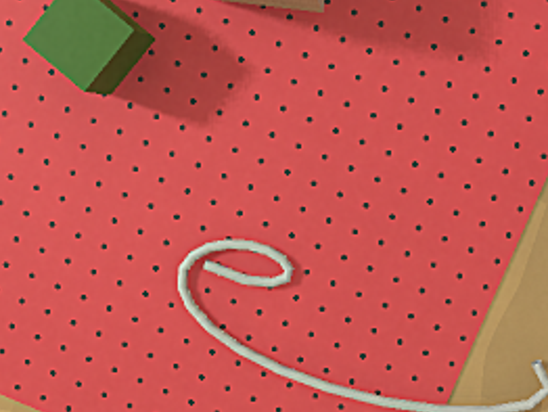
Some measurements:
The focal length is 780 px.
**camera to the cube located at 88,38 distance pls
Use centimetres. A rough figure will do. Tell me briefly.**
In this image, the depth of the cube located at 88,38 is roughly 30cm.

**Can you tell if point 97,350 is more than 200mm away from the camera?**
yes

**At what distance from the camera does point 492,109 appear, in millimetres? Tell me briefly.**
In camera coordinates, point 492,109 has a depth of 310mm.

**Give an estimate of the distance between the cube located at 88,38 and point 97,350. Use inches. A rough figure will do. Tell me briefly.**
A string stretched from the cube located at 88,38 to point 97,350 would measure 5in.

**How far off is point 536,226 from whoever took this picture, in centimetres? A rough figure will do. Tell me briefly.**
Point 536,226 sits 31cm from the camera.

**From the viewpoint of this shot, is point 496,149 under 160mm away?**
no

